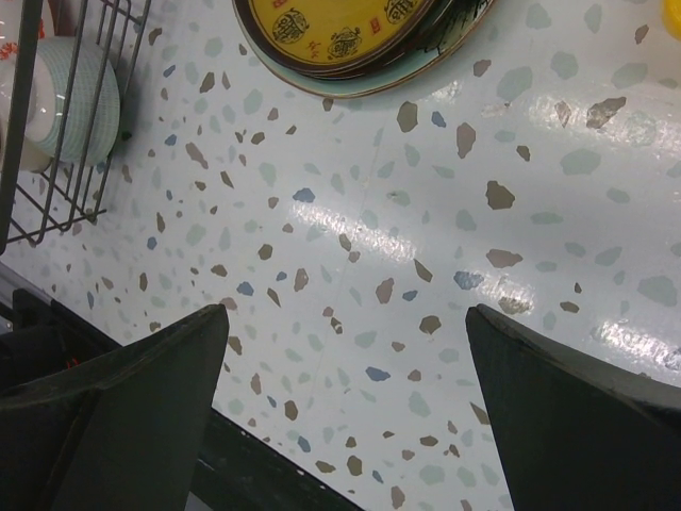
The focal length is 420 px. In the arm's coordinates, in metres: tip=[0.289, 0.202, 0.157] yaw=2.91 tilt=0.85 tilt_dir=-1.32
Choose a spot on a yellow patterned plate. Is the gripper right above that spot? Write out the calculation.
Yellow patterned plate: at (311, 36)
Spot straight below the gripper: (449, 259)
Offset right in the image ≈ -0.082 m
Offset up in the image ≈ 0.140 m
Image right, in the arm's axes = (cos(yaw), sin(yaw)) = (cos(2.91), sin(2.91)) = (-0.973, 0.230)
Image up, in the arm's axes = (-sin(yaw), cos(yaw)) = (-0.230, -0.973)
Move = offset right * image right + offset up * image up = -0.082 * (-0.973, 0.230) + 0.140 * (-0.230, -0.973) = (0.048, -0.155) m
New position = tip + move = (0.289, 0.202) + (0.048, -0.155) = (0.337, 0.047) m
Distance to move = sqrt(0.048^2 + (-0.155)^2) = 0.162 m
Lined up (within 0.02 m)? 0.162 >= 0.02, so no
